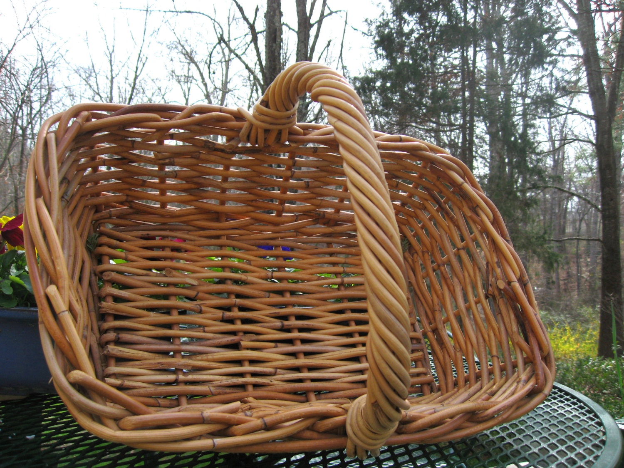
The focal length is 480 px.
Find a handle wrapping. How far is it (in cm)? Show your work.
Position in the image: (370, 233)
Edges: (314, 65), (392, 433)
Size in pixels = √((392 - 314)² + (433 - 65)²) = 376 px
Actual size ≈ 32.0 cm
Distance from the camera = focal length × actual size / size in pixels = 480 × 32.0 / 376 = 40.9 cm
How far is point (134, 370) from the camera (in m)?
0.557
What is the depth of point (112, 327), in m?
0.579
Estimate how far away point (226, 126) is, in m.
0.599
